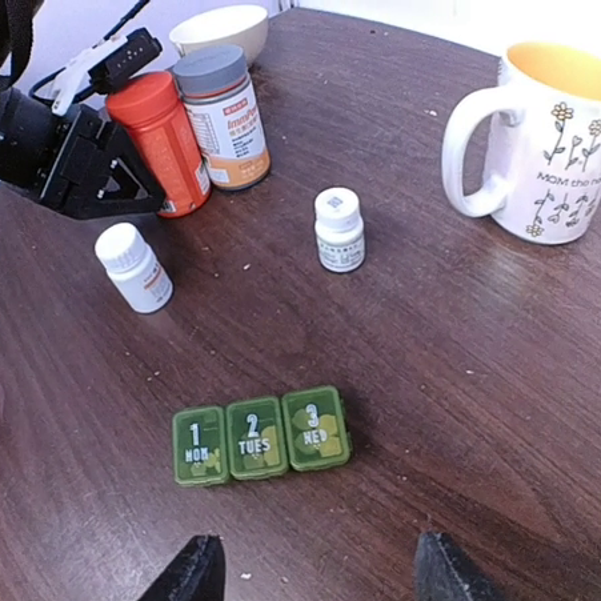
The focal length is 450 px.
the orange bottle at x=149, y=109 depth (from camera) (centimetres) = 26.4
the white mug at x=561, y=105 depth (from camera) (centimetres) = 19.5
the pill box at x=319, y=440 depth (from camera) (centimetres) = 20.8
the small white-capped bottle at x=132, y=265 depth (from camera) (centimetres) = 25.9
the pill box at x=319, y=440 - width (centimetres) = 2.8
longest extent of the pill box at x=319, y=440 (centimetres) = 4.0
